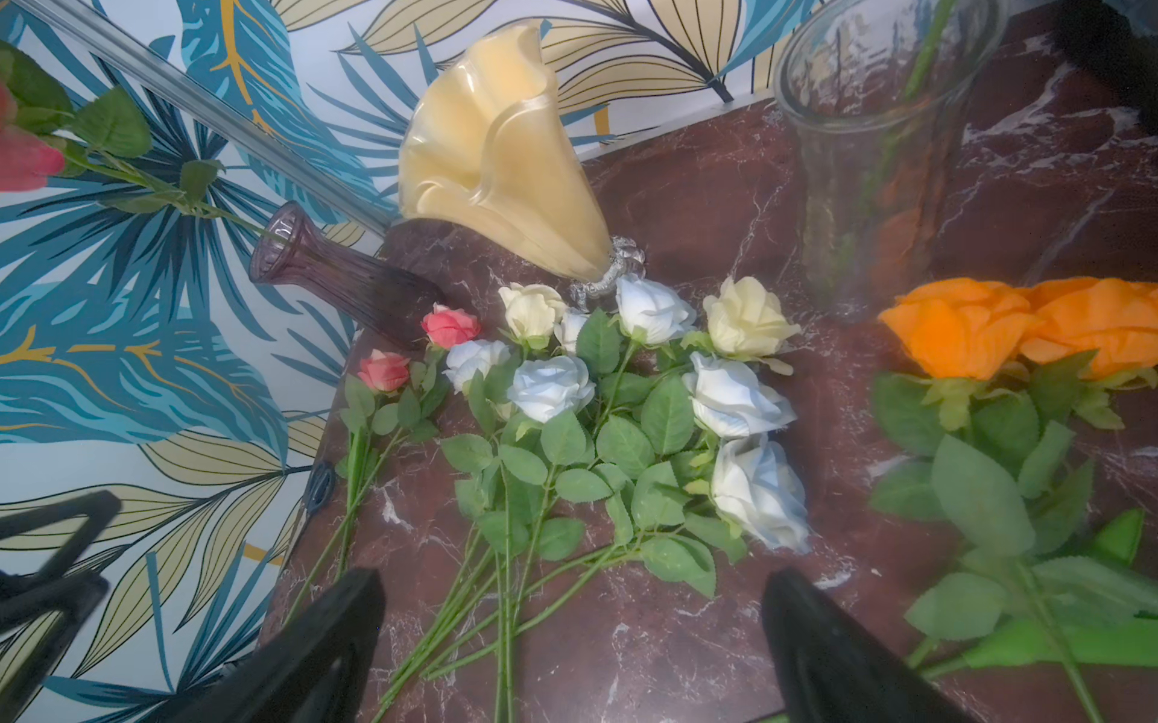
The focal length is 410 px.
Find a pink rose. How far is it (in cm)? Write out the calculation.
Pixel: (383, 372)
Edges: (361, 366), (409, 377)
Apparent size = √((409 - 361)² + (377 - 366)²) = 49 px
Real size ≈ 6.8 cm
Depth = focal length · real size / apparent size = 410 · 6.8 / 49 = 56.9 cm
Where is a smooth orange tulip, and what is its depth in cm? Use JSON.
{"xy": [959, 322], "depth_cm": 24.0}
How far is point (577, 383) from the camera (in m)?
0.365
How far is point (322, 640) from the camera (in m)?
0.074
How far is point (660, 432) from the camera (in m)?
0.327
